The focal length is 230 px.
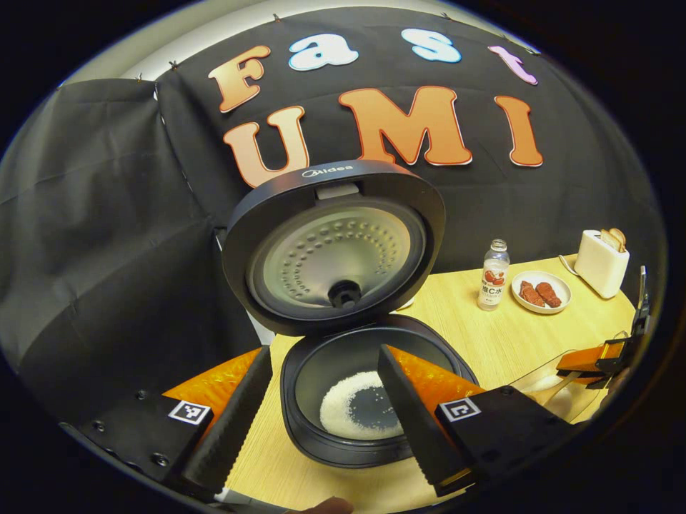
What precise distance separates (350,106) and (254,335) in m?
1.294

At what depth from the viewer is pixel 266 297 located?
0.253m

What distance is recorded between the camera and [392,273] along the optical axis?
0.282 metres

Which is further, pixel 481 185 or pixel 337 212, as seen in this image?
pixel 481 185

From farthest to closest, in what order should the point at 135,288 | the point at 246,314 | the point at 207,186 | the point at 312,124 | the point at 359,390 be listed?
1. the point at 246,314
2. the point at 207,186
3. the point at 312,124
4. the point at 135,288
5. the point at 359,390

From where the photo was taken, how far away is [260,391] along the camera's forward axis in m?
0.108

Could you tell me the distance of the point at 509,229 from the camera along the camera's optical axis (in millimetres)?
569

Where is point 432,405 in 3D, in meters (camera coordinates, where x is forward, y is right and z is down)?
(0.074, 0.041, 0.073)

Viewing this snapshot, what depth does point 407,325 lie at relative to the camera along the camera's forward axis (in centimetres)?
31.9

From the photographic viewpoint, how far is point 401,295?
0.298 meters

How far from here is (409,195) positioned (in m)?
0.176

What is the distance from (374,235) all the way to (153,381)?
80.0 cm

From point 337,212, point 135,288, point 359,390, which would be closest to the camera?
point 337,212

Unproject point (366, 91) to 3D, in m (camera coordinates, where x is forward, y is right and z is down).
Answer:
(0.514, 0.091, -0.567)

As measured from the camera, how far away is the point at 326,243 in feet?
0.732

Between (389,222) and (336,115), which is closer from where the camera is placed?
(389,222)

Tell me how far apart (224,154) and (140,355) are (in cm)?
92.3

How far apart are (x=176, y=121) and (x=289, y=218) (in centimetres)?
111.6

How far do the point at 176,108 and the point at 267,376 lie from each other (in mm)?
1258

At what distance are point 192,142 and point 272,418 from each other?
116.8 centimetres

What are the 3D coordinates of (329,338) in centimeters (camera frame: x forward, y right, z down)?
(31.8, -1.8, 13.8)

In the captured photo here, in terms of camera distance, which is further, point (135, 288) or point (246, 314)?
point (246, 314)

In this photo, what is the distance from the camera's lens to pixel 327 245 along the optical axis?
0.225m
